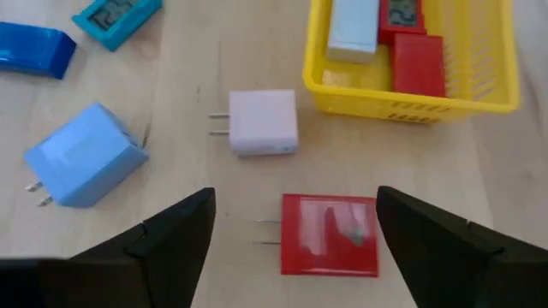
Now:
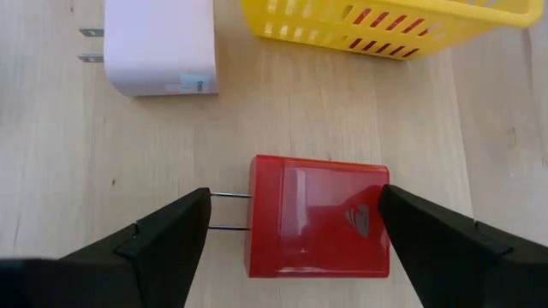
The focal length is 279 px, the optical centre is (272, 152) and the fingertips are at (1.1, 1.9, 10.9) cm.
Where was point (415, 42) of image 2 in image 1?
[436, 116]
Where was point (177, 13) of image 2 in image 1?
[274, 107]
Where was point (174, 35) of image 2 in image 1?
[273, 121]
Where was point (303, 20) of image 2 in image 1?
[355, 105]
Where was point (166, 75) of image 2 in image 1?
[267, 145]
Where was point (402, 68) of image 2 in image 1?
[429, 129]
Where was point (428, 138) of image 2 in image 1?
[451, 179]
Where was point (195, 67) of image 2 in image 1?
[283, 140]
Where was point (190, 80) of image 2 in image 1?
[280, 147]
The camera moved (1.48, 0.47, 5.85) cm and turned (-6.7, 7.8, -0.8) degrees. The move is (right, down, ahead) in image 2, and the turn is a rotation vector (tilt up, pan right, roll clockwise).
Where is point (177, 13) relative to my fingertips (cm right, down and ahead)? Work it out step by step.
In image 1: (274, 107)
Lens distortion: small
With the camera's turn undone = (274, 107) rotated by (6.7, -7.8, 0.8) degrees = (236, 72)
Parallax in x = 236 − 177 = 59 px
Pixels from centre = 236 − 272 = -36 px
Depth = (focal length × move right − pixels from centre × move ahead) / parallax = (279 × 1.48 − (-36) × 5.85) / 59 = (412.92 − (-210.6)) / 59 = 623.52 / 59 = 10.6 cm
Right of the camera = (x − centre x) × depth / focal length = (177 − 272) × 10.6 / 279 = -3.6 cm
Down from the camera = (y − centre y) × depth / focal length = (13 − 152) × 10.6 / 279 = -5.3 cm
From the fingertips = (right, down, depth) − fingertips = (-3.6, -5.3, 10.6) − (1.1, 1.9, 10.9) = (-4.7, -7.2, -0.3) cm
Between the fingers? no
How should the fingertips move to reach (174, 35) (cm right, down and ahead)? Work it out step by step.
In image 1: (273, 121)
Lens distortion: small
With the camera's turn undone = (273, 121) rotated by (6.7, -7.8, 0.8) degrees = (235, 87)
Parallax in x = 235 − 174 = 61 px
Pixels from centre = 235 − 272 = -37 px
Depth = (focal length × move right − pixels from centre × move ahead) / parallax = (279 × 1.48 − (-37) × 5.85) / 61 = (412.92 − (-216.45)) / 61 = 629.37 / 61 = 10.3 cm
Right of the camera = (x − centre x) × depth / focal length = (174 − 272) × 10.3 / 279 = -3.6 cm
Down from the camera = (y − centre y) × depth / focal length = (35 − 152) × 10.3 / 279 = -4.3 cm
From the fingertips = (right, down, depth) − fingertips = (-3.6, -4.3, 10.3) − (1.1, 1.9, 10.9) = (-4.7, -6.2, -0.6) cm
Between the fingers? no
